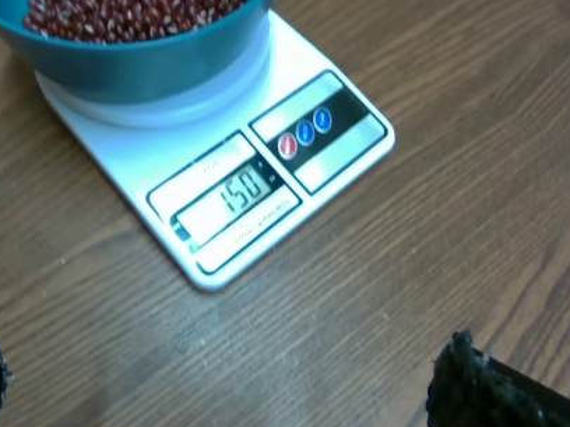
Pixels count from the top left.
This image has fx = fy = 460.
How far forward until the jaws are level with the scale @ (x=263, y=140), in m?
~0.178 meters
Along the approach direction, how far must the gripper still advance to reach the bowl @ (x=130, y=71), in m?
~0.132 meters
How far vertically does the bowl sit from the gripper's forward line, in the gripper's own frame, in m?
0.037 meters up
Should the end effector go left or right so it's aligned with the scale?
Right
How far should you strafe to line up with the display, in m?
0.011 meters right
